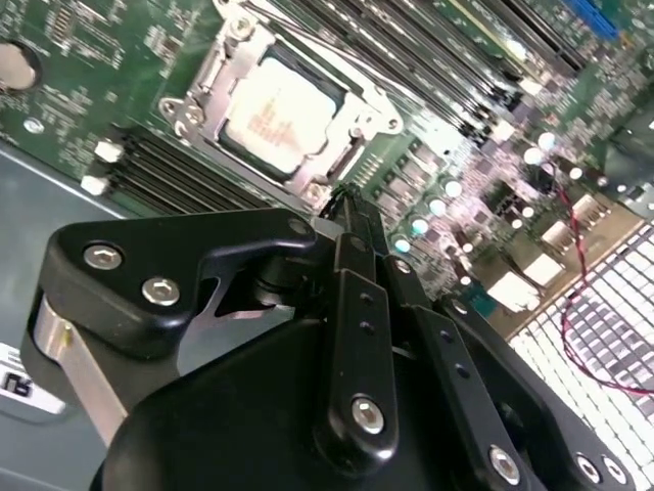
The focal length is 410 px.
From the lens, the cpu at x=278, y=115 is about 191 millimetres away.
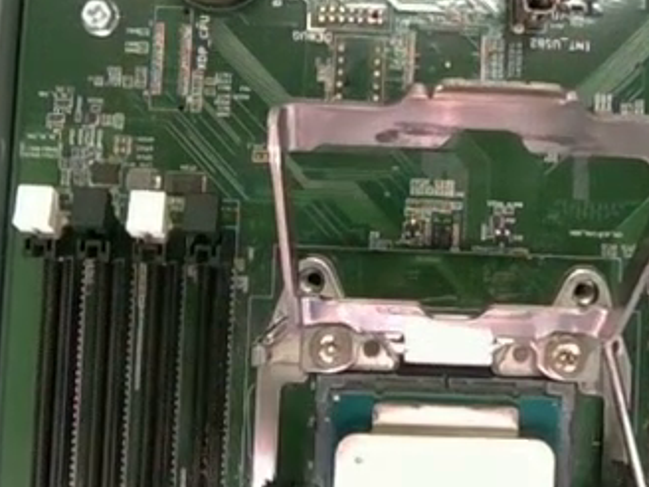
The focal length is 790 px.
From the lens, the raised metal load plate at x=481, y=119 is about 159 millimetres away.
